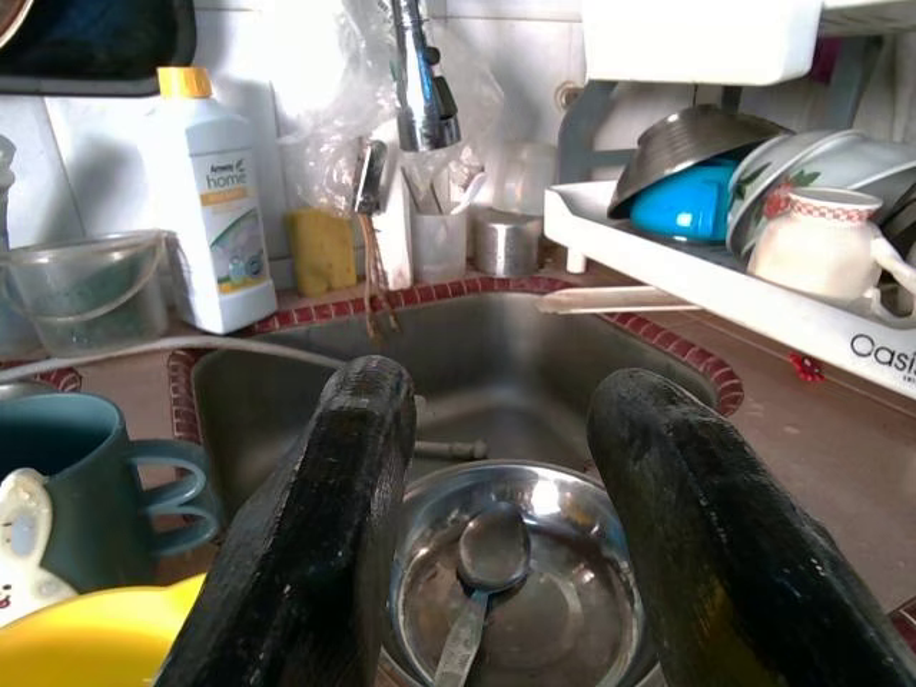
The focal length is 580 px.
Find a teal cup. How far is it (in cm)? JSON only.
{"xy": [103, 544], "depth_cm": 22.4}
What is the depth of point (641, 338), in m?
0.56
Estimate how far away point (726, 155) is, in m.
0.62
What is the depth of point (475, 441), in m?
0.66
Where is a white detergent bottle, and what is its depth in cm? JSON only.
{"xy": [198, 142], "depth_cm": 47.7}
